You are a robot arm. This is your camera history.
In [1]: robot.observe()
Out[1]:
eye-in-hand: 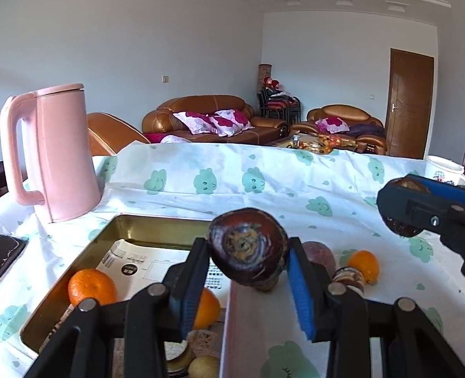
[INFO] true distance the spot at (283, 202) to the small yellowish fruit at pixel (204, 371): 1.0 feet
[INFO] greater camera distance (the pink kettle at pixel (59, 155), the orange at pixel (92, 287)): the pink kettle
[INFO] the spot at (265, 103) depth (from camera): 13.5 feet
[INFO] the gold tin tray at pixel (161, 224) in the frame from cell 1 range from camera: 0.9 feet
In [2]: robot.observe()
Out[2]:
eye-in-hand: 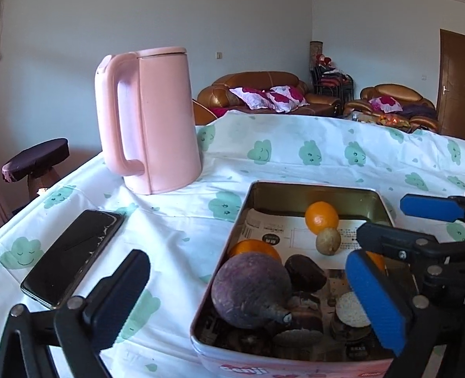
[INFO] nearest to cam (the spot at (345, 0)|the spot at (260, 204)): the spot at (260, 204)
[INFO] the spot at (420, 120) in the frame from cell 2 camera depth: 8.2 feet
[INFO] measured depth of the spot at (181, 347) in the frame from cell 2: 0.5 feet
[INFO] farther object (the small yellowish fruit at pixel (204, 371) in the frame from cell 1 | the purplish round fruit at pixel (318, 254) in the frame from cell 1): the purplish round fruit
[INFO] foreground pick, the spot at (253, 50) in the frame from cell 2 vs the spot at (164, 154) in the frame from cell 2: the spot at (164, 154) in the frame from cell 2
